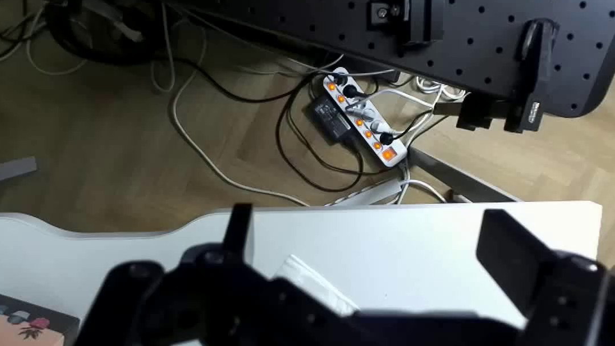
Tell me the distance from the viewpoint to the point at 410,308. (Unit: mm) 543
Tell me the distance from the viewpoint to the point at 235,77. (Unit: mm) 1244
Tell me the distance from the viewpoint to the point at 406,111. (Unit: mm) 1260
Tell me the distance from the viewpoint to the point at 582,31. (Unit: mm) 489
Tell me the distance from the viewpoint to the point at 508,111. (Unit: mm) 556
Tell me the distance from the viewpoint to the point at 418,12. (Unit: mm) 469
